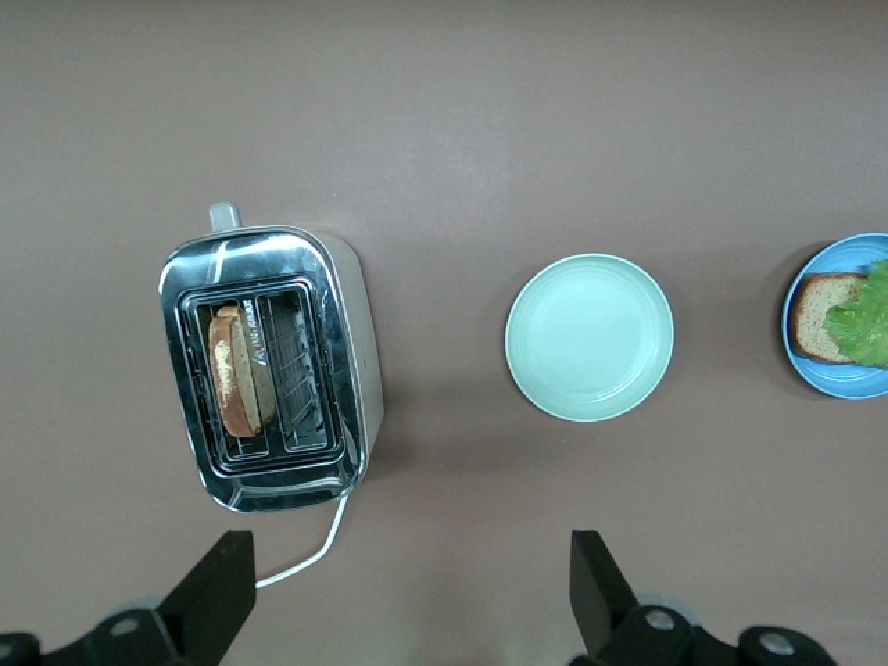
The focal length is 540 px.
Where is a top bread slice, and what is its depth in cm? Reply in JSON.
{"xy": [822, 290], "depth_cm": 62.3}
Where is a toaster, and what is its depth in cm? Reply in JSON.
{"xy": [294, 280], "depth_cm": 44.6}
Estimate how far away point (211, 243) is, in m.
0.44
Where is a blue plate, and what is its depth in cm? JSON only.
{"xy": [855, 253], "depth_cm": 63.3}
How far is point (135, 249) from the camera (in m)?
0.62
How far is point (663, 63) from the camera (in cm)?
59.9
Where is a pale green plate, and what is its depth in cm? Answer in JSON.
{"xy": [590, 333], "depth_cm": 64.0}
